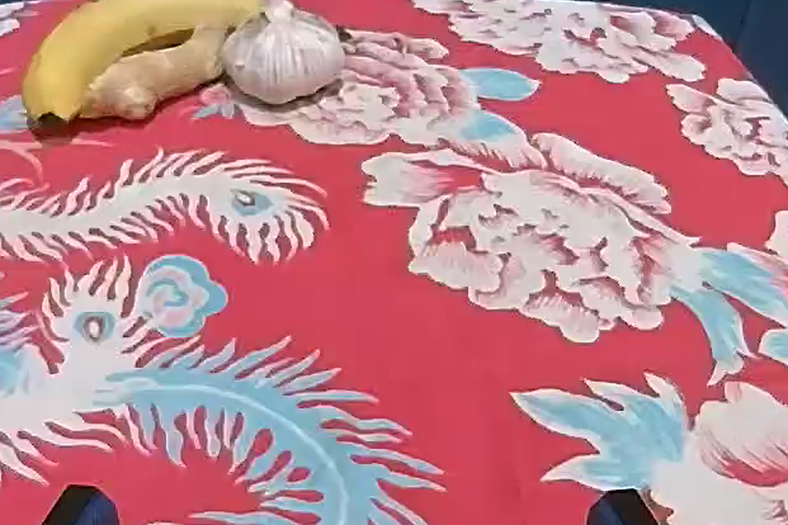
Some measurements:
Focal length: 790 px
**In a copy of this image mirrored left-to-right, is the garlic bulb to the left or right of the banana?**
Left.

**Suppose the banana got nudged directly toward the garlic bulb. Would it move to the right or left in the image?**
Right.

